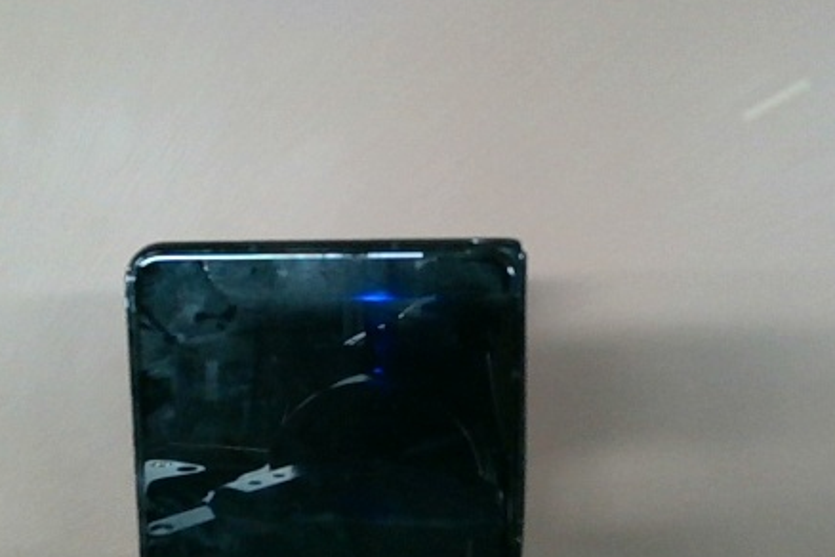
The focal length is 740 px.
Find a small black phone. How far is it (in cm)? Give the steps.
Pixel: (330, 384)
Endpoints: (140, 515), (521, 515)
Size in pixels = 521 - 140 = 381 px
Real size ≈ 7.1 cm
Depth = focal length · real size / size in pixels = 740 · 7.1 / 381 = 13.8 cm
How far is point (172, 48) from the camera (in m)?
0.18
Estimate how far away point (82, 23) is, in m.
0.18
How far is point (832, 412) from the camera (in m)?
0.19
